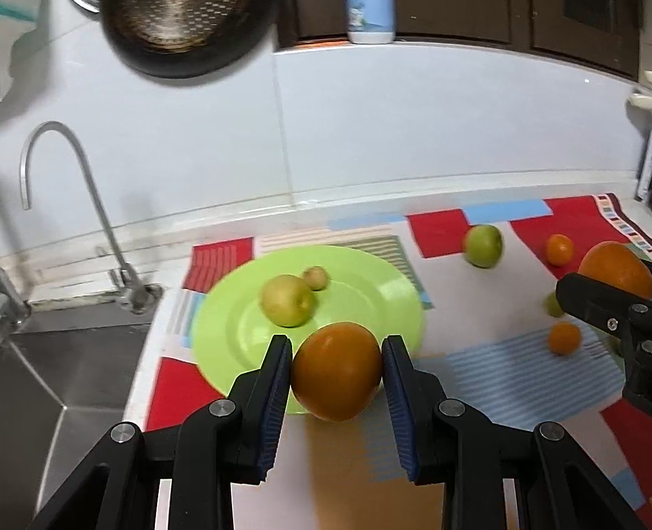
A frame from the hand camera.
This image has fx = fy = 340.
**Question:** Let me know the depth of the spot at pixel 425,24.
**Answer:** Depth: 38.4cm.

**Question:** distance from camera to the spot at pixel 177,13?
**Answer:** 25.6cm, roughly.

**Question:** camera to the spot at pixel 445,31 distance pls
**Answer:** The spot at pixel 445,31 sits about 39.0cm away.

